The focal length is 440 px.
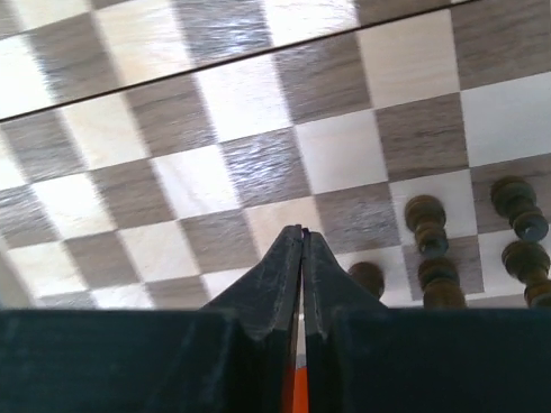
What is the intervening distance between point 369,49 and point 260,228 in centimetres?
8.5

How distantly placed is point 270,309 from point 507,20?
0.121m

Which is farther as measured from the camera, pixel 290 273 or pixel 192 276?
pixel 192 276

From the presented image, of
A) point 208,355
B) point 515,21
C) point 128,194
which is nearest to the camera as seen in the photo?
point 208,355

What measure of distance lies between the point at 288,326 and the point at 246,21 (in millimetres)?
115

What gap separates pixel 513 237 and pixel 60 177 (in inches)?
7.52

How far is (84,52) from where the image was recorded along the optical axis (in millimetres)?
167

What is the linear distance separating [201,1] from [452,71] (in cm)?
8.9

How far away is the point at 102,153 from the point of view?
0.186m

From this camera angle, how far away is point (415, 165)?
163mm

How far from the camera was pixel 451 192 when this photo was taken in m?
0.165

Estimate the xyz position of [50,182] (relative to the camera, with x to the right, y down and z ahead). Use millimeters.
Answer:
(-98, -11, 198)

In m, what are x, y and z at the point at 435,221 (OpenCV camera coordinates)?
(0.059, 0.006, 0.159)

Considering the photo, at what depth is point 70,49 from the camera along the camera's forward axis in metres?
0.168

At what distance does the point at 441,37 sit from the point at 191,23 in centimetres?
8.6

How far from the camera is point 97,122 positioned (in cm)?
18.0

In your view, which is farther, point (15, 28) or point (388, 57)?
point (15, 28)

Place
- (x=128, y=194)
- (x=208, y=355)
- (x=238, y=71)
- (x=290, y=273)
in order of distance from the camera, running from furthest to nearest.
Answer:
(x=128, y=194) > (x=238, y=71) > (x=290, y=273) > (x=208, y=355)

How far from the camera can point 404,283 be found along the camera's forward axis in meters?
0.189

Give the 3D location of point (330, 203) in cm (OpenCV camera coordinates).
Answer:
(2.2, -0.1, 17.7)

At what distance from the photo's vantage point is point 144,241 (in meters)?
0.204

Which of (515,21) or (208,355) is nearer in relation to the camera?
(208,355)

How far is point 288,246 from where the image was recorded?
12.2 centimetres
